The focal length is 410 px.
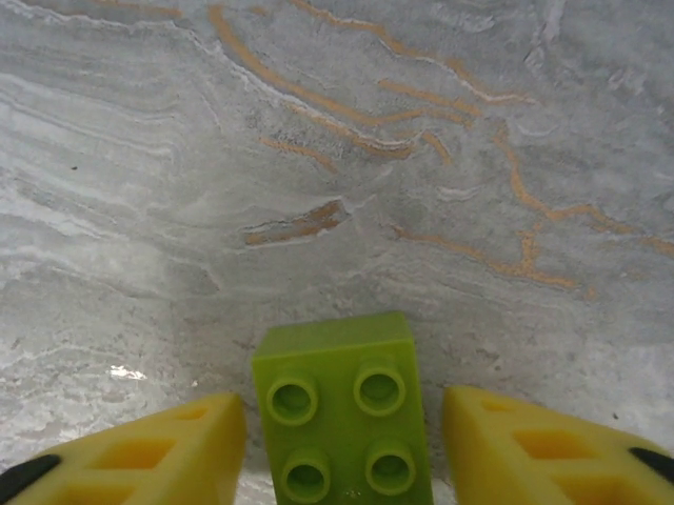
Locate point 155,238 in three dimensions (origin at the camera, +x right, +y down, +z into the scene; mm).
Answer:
(-42, -3, 95)

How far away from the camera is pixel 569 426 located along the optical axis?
7.0cm

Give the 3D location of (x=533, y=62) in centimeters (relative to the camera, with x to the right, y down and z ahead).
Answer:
(4.1, -4.0, 8.7)

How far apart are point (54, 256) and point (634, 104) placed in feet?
0.442

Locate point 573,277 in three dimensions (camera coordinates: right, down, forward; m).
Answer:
(0.053, 0.005, 0.092)

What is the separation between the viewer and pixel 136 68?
0.090 metres

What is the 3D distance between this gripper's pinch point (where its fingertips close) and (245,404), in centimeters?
2.4

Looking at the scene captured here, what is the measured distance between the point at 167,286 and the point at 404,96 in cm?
6.9

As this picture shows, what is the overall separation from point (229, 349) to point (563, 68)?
97mm

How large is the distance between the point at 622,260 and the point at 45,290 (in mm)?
134

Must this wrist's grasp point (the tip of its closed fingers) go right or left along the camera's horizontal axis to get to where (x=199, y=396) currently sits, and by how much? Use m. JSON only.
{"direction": "left", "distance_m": 0.035}

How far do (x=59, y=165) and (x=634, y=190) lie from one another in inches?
5.08

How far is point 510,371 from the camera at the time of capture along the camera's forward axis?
9.6 cm

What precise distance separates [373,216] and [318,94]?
29mm

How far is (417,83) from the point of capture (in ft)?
0.289

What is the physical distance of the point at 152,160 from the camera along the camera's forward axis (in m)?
0.092

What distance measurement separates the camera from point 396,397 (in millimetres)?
77

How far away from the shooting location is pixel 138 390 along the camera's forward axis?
100 mm

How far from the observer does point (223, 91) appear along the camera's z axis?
9.0 cm

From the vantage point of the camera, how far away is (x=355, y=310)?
9.5cm

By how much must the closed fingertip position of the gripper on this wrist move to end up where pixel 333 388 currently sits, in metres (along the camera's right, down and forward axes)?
(-0.002, -0.009, -0.014)
